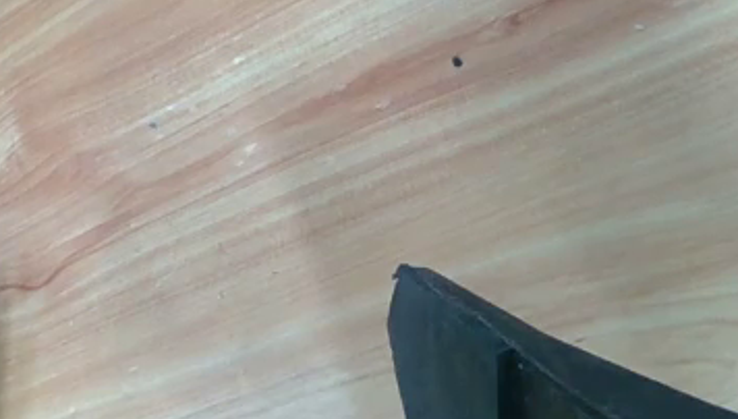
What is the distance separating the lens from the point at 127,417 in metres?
0.24

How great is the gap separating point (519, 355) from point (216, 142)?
0.474ft

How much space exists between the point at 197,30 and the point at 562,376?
0.548 ft

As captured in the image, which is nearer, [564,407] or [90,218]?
[564,407]

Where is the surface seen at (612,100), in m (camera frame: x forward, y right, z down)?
(0.203, 0.050, -0.023)

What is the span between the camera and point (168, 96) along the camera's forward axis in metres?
0.24

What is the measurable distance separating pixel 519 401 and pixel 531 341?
1.3 centimetres

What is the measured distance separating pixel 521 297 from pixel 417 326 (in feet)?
0.24

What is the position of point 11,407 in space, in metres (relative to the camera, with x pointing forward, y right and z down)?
(0.249, -0.105, 0.059)

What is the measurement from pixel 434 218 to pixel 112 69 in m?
0.10

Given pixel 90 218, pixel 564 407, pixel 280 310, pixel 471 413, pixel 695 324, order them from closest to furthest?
pixel 564 407 < pixel 471 413 < pixel 695 324 < pixel 280 310 < pixel 90 218

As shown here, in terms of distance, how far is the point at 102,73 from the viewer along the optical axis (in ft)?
0.81

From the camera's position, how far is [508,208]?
0.21 meters

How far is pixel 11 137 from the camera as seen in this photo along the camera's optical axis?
0.845 feet

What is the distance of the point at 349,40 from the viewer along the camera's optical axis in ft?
0.73

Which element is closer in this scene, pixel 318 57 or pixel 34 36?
pixel 318 57

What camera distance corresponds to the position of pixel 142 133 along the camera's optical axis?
24.2 centimetres

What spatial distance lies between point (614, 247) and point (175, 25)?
0.12 metres

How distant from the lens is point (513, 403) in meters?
0.10

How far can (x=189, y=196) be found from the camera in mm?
235

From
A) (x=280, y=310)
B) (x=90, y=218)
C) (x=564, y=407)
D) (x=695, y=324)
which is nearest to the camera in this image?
(x=564, y=407)

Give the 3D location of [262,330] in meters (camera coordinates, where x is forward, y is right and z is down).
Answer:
(0.225, -0.027, 0.030)

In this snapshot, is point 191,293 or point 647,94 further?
point 191,293
